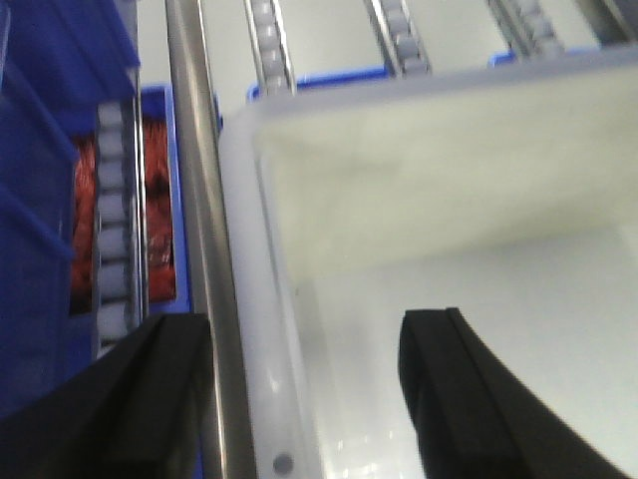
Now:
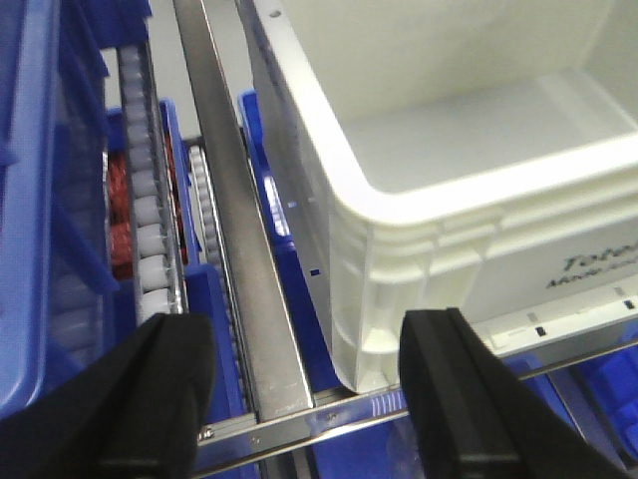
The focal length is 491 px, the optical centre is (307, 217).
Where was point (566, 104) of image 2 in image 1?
out of view
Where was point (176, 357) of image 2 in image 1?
on the gripper
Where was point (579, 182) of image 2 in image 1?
out of view
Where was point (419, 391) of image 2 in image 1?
on the gripper
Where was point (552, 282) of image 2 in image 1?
out of view
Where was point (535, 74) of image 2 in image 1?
[614, 233]
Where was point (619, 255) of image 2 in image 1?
out of view
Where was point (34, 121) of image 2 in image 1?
out of view
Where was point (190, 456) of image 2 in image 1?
on the gripper
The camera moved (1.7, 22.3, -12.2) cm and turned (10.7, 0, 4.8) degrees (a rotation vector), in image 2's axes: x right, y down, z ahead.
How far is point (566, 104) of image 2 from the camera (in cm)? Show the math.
Same point in image 1: out of view, so can't triangulate
Estimated depth: about 51.4 cm
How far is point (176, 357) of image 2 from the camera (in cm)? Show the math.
Same point in image 1: it moves with the camera, so can't triangulate
Estimated depth: about 9.7 cm
